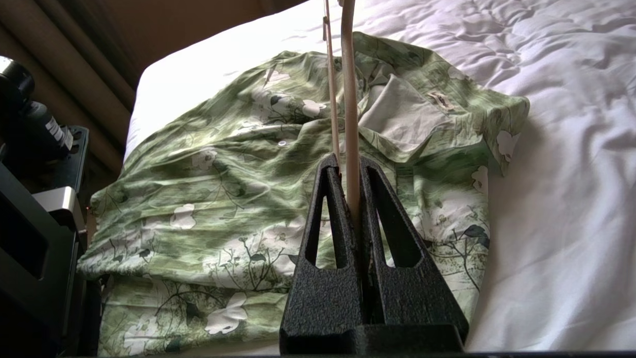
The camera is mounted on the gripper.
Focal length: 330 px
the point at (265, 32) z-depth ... 75.3 cm
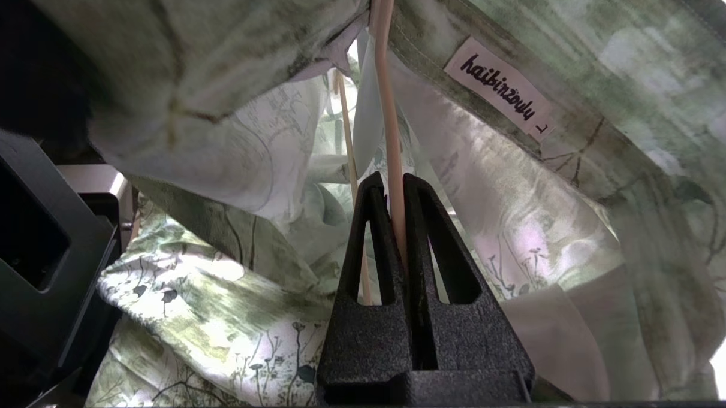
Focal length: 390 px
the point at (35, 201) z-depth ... 35.9 cm
